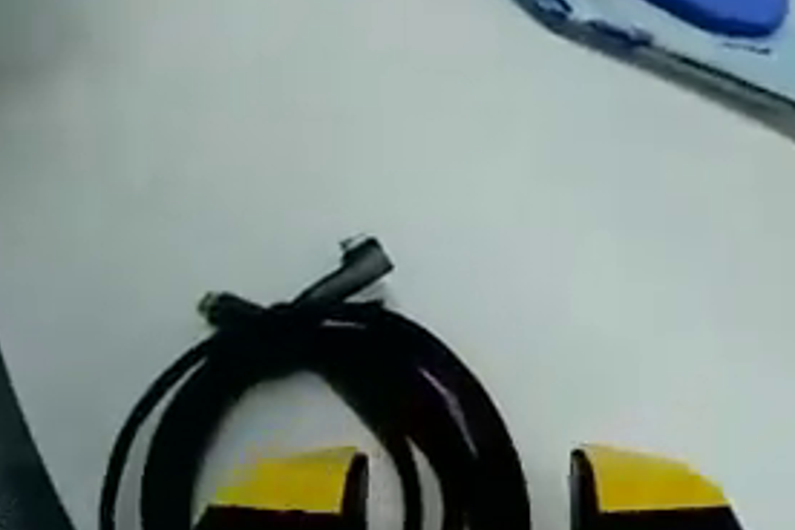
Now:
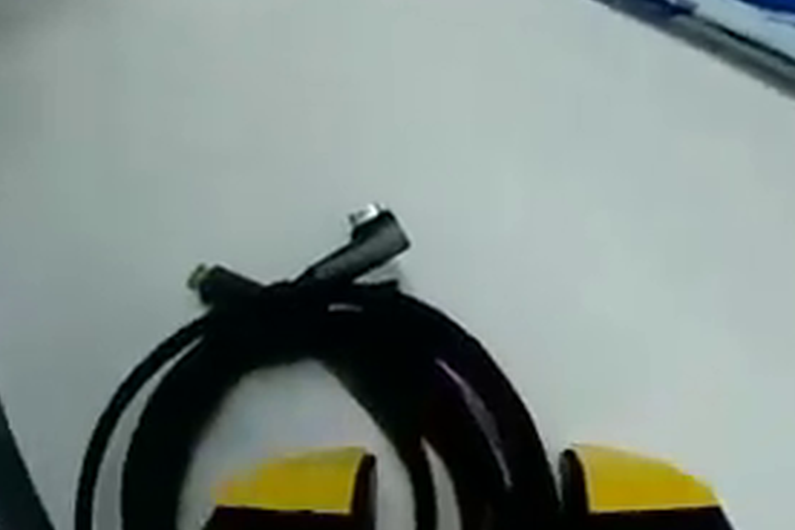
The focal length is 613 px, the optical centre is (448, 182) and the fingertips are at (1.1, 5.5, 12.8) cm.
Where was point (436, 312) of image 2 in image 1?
[417, 326]
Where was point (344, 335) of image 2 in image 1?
[336, 349]
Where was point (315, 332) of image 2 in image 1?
[310, 347]
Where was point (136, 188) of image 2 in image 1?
[146, 224]
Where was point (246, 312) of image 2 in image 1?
[248, 332]
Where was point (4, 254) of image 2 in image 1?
[25, 293]
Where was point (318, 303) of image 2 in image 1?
[313, 321]
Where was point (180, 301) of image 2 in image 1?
[190, 325]
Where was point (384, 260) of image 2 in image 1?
[371, 281]
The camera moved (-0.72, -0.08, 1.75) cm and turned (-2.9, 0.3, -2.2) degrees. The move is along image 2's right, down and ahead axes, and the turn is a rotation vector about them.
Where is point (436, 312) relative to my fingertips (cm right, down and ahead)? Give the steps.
In image 1: (417, 326)
Lens distortion: small
Without the rotation = (417, 326) rotated by (2.9, -0.3, 2.2) degrees = (409, 292)
Shift in x = 409 - 436 = -27 px
Pixels from centre = 409 - 448 = -39 px
Depth = (focal length · move right - pixels from centre · move ahead) / shift = (613 · (-0.72) - (-39) · 1.75) / (-27) = (-441.36 - (-68.25)) / (-27) = -373.11 / (-27) = 13.8 cm
Right of the camera = (x - centre x) · depth / focal length = (436 - 448) · 13.8 / 613 = -0.3 cm
Down from the camera = (y - centre y) · depth / focal length = (312 - 182) · 13.8 / 613 = 2.9 cm
Offset = (right, down, depth) - fingertips = (-0.3, 2.9, 13.8) - (1.1, 5.5, 12.8) = (-1.4, -2.6, 1.0) cm
Would the fingertips close on that exact spot? no
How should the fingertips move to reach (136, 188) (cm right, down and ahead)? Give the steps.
In image 1: (146, 224)
Lens distortion: too large to triangulate
Depth by eye ≈ 17.7 cm
Right of the camera ≈ -9.9 cm
Down from the camera ≈ 0.2 cm
Offset = (right, down, depth) - fingertips = (-9.9, 0.2, 17.7) - (1.1, 5.5, 12.8) = (-11.0, -5.3, 4.9) cm
Would the fingertips close on that exact spot? no
